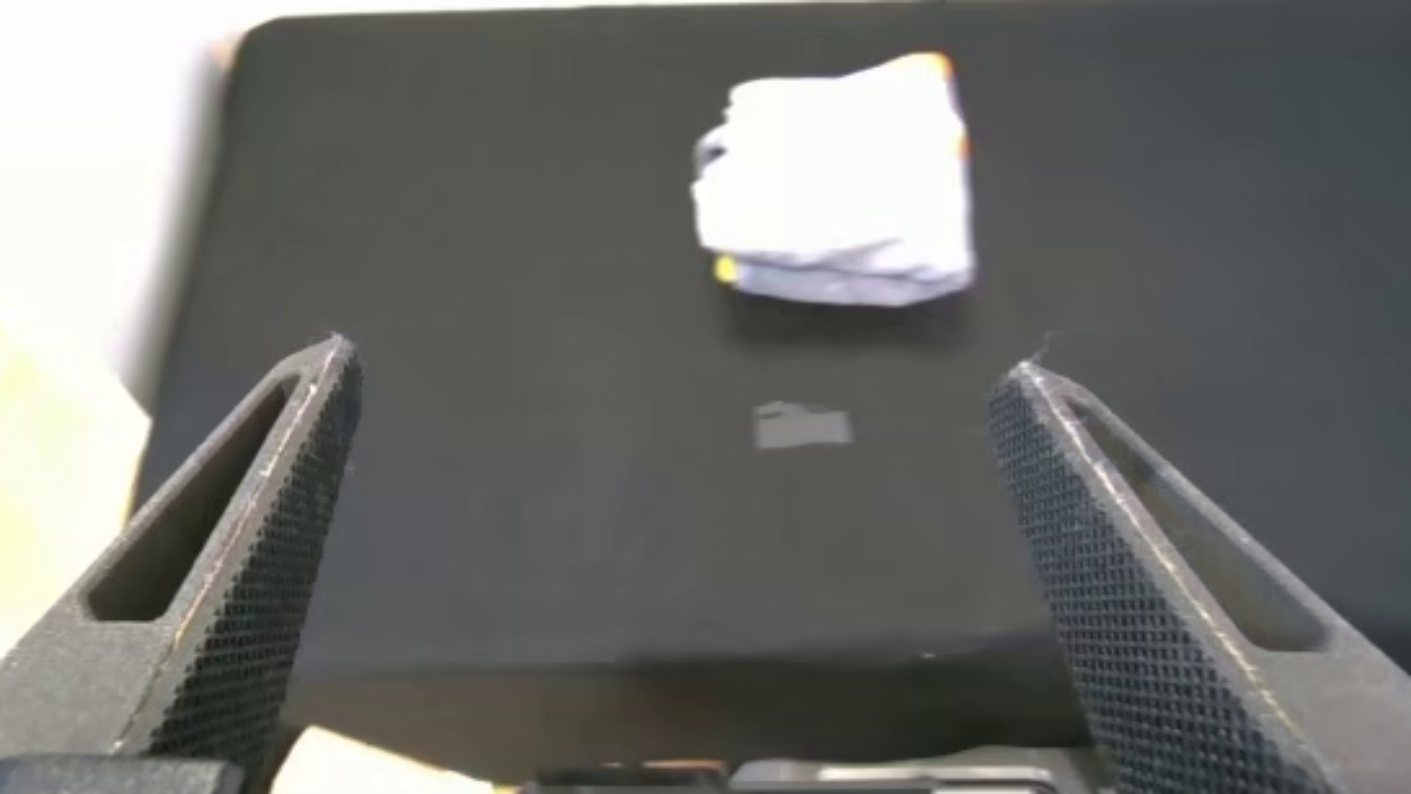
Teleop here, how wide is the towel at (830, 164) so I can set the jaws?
19.8cm
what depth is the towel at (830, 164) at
62.2cm
